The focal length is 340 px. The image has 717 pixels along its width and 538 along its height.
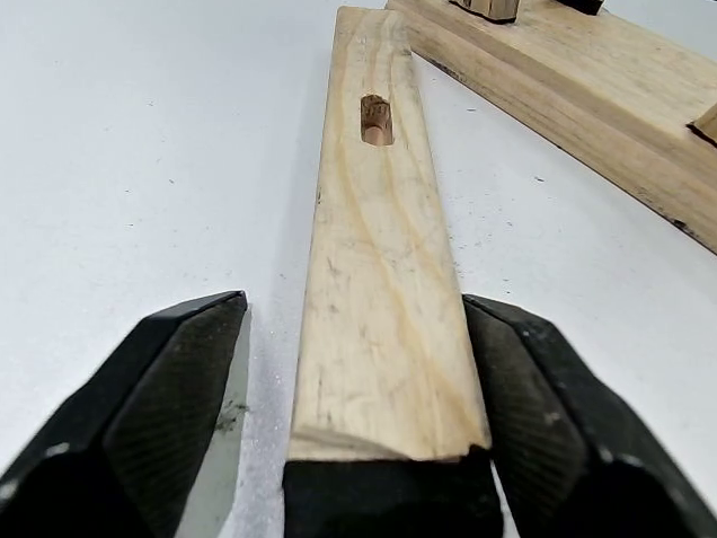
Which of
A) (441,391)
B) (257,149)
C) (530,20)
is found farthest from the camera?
(530,20)

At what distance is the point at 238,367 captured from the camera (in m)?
0.09

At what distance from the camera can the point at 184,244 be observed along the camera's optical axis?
0.11 metres

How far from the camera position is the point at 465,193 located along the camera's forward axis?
13.7cm

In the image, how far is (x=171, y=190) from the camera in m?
0.12

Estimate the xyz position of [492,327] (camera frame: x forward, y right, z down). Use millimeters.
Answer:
(74, 29, 13)

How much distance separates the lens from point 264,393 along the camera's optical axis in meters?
0.09

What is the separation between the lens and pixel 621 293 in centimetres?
11.4

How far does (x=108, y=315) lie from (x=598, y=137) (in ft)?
0.65

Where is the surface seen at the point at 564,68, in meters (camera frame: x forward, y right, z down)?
(0.158, 0.093, -0.090)

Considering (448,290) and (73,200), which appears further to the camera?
(73,200)

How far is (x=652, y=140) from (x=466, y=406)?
14.5cm

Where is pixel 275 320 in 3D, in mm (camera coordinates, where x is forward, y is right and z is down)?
(101, -25, 16)

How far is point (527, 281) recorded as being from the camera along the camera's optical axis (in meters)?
0.11

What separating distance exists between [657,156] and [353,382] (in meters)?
0.16

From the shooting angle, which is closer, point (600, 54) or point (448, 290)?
point (448, 290)

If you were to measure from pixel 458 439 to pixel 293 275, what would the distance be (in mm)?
70

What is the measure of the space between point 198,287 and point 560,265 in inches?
4.74

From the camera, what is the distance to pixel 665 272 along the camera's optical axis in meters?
0.12

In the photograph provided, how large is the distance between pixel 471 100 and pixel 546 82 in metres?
0.04

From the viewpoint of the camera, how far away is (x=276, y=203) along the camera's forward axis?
125mm

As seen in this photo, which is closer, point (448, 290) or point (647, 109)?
point (448, 290)

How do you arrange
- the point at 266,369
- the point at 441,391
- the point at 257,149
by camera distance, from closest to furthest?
the point at 441,391, the point at 266,369, the point at 257,149
